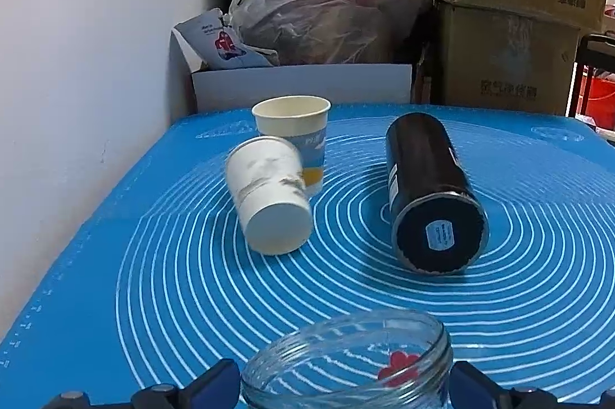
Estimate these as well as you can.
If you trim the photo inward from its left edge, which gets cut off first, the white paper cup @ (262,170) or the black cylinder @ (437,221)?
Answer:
the white paper cup
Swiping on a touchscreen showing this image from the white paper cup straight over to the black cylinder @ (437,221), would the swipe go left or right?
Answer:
right
